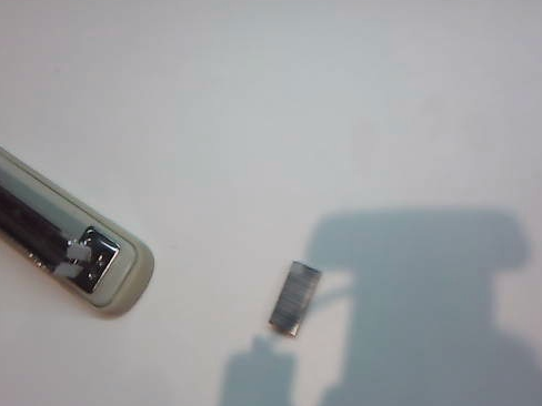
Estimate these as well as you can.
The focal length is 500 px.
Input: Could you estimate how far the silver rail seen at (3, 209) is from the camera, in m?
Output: 0.228 m
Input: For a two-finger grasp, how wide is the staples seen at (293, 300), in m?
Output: 0.014 m
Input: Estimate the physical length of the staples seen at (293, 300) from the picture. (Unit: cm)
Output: 3.2 cm
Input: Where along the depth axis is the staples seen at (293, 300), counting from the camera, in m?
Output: 0.217 m
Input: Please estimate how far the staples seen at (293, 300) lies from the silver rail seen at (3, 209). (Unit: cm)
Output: 13.6 cm
